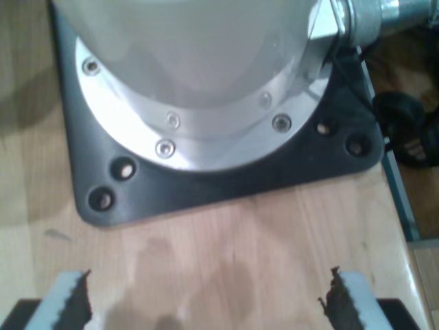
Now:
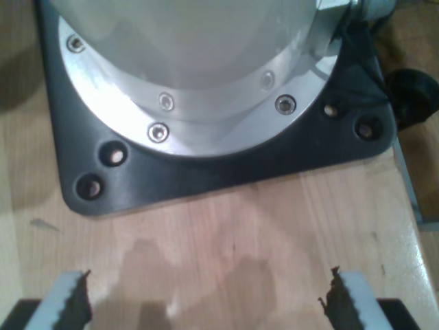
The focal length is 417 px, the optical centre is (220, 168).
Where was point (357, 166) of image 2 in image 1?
[348, 181]
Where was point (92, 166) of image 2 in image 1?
[104, 179]
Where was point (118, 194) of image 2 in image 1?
[127, 206]
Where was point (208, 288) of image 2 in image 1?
[210, 294]
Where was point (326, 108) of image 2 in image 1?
[319, 127]
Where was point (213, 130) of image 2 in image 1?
[215, 147]
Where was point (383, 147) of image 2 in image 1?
[371, 163]
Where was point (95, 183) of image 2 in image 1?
[106, 196]
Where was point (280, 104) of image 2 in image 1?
[277, 122]
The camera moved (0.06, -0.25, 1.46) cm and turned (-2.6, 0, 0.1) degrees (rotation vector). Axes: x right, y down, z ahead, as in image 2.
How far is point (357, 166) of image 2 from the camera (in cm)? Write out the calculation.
Same point in image 1: (348, 181)
Lens distortion: small
Corrected for the turn = (348, 181) rotated by (2.6, 0, -0.1) degrees = (348, 162)
Shift in x = 348 − 357 = -9 px, too small to triangulate
Estimated depth ≈ 18.3 cm
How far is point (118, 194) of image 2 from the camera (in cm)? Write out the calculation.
Same point in image 1: (127, 206)
Lens distortion: small
Corrected for the turn = (127, 206) rotated by (2.6, 0, -0.1) degrees = (127, 187)
Shift in x = 127 − 118 = 9 px, too small to triangulate
Estimated depth ≈ 18.0 cm
